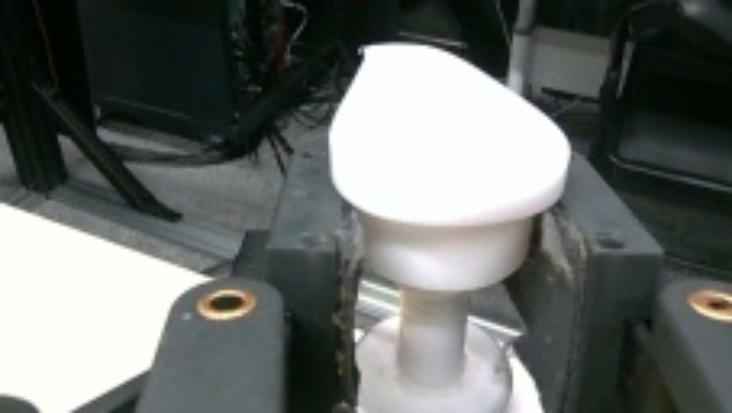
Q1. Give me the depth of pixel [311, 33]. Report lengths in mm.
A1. Around 2109 mm.

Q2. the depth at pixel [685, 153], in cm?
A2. Around 110.3 cm.

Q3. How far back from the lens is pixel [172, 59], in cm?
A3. Around 170.5 cm.

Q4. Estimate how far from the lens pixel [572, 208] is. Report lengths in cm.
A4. Around 8.5 cm.

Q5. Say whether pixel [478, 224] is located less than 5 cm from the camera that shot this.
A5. No.

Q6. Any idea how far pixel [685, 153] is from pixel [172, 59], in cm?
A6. Around 118.5 cm.

